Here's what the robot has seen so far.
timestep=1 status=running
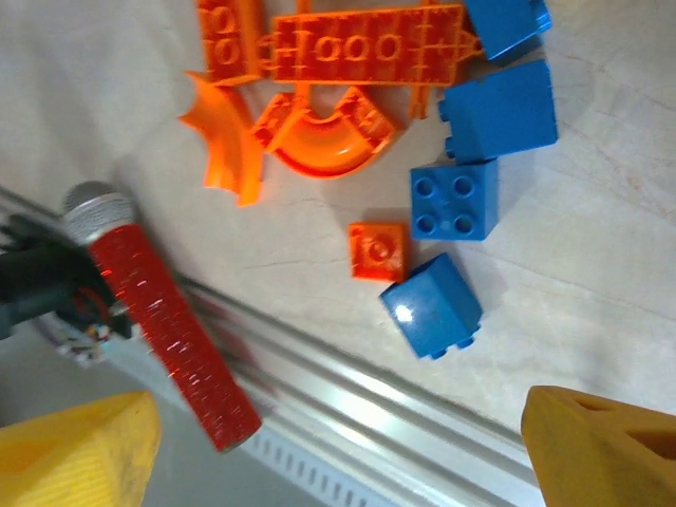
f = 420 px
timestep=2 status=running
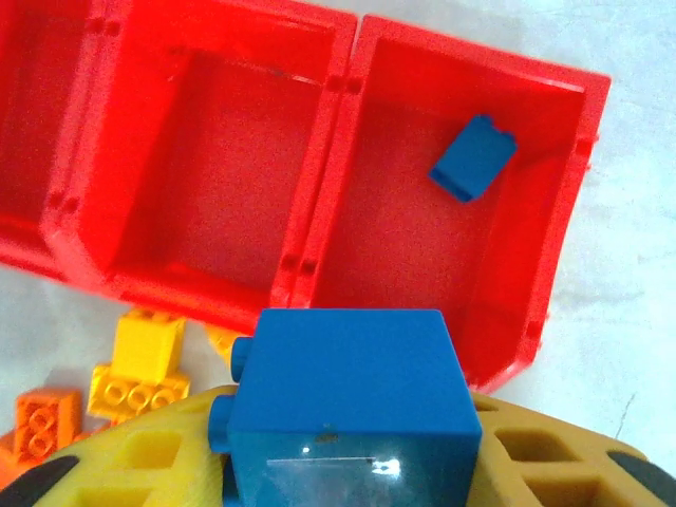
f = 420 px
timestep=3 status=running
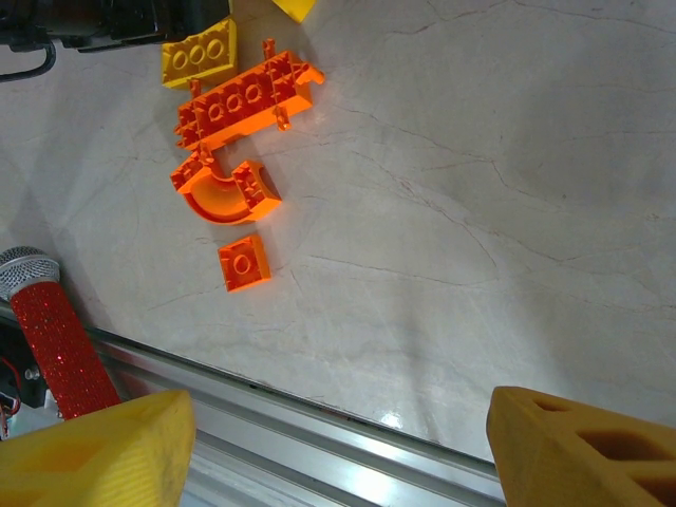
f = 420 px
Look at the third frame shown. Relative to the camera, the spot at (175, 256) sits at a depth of 324 mm.
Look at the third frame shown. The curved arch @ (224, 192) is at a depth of 294 mm.
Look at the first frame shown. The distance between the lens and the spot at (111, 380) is 449 mm.
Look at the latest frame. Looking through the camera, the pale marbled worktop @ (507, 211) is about 220 mm away.
